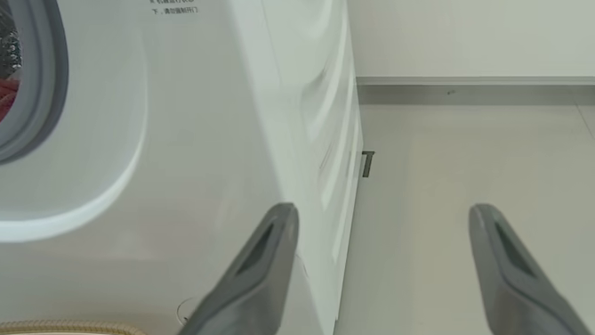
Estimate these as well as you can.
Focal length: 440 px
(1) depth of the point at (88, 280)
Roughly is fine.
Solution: About 0.47 metres.
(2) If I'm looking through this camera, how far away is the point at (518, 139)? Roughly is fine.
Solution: 0.79 metres.
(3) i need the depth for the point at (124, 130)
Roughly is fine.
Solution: Approximately 0.35 metres.
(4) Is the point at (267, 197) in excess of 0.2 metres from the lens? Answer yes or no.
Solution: yes
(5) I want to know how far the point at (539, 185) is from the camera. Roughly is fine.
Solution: Its depth is about 0.69 metres.
